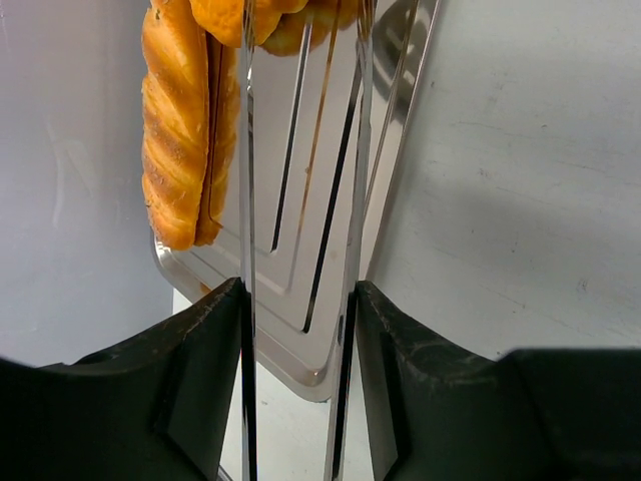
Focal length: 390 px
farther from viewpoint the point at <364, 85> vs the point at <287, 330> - the point at <287, 330>
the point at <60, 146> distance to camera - 33.8 cm
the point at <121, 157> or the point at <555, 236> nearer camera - the point at <555, 236>
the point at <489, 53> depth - 17.3 cm
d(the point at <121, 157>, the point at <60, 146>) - 5.3 cm
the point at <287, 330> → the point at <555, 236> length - 19.5 cm
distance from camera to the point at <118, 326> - 45.7 cm
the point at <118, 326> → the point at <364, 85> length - 39.5 cm
